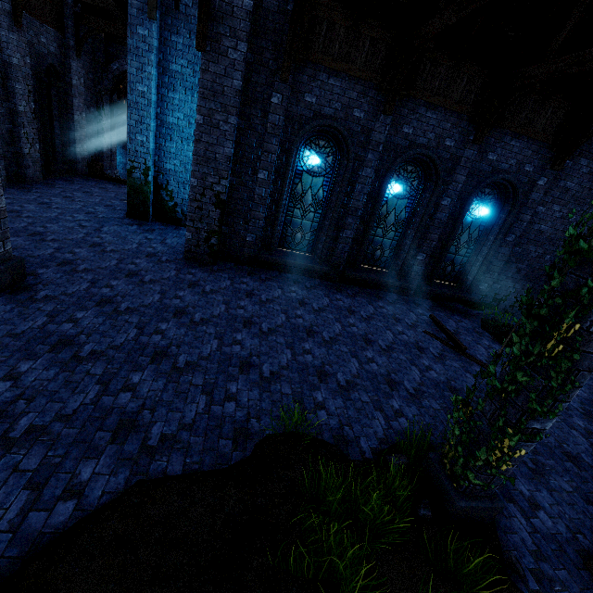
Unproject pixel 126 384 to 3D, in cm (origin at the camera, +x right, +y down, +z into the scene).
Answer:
(-256, 133, 446)

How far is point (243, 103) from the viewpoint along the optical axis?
797 centimetres

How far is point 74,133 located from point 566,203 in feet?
70.5

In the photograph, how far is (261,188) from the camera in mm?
8922

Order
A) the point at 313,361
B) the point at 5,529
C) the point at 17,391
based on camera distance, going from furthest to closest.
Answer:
1. the point at 313,361
2. the point at 17,391
3. the point at 5,529

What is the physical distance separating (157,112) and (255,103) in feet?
14.9

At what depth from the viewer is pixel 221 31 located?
271 inches

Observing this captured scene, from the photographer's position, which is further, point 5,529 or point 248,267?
point 248,267

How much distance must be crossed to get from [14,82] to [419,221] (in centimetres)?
1531

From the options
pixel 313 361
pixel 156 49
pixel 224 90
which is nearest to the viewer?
pixel 313 361

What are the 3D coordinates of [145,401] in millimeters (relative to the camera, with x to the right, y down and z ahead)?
(-2172, 1517, 4277)

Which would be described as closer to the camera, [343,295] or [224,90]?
[224,90]

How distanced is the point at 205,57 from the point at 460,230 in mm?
9524

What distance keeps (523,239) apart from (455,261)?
2.39 m

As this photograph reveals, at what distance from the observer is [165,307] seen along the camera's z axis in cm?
658

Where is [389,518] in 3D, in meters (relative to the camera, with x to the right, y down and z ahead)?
(1.00, 2.38, 3.18)

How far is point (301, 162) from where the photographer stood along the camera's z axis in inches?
360

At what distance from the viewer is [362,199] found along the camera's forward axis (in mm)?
9406

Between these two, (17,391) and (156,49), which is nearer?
(17,391)

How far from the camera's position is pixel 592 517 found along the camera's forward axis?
4375 millimetres

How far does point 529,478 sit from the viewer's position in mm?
4742

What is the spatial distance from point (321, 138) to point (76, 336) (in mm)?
8055

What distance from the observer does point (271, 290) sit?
8.73 metres
